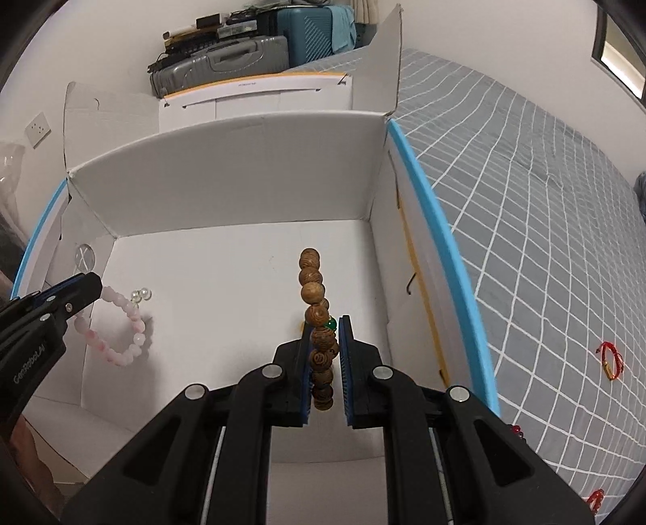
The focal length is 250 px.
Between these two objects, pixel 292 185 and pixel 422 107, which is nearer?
pixel 292 185

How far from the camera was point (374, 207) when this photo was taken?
0.23 m

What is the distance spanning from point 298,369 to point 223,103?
0.42 meters

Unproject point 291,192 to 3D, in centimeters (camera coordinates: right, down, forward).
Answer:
(-3.6, -6.5, 22.1)

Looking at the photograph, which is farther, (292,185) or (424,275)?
(292,185)

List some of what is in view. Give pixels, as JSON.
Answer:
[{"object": "red string bracelet", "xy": [611, 360]}, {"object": "brown wooden bead bracelet", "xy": [317, 319]}, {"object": "grey checked sheet", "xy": [545, 202]}]

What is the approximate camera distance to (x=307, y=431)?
0.499 feet

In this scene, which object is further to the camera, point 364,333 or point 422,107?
point 422,107

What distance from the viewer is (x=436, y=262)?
0.11 m

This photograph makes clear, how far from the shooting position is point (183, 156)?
171mm

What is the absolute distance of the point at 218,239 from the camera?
9.49 inches

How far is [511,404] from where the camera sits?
6.08 inches

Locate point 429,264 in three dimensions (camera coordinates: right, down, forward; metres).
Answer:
(0.048, 0.001, 0.114)

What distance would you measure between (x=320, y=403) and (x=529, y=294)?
26.3cm

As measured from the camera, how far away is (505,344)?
0.608ft

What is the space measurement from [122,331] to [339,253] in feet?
0.79

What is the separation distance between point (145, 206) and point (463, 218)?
1.207ft

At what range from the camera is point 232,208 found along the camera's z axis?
230mm
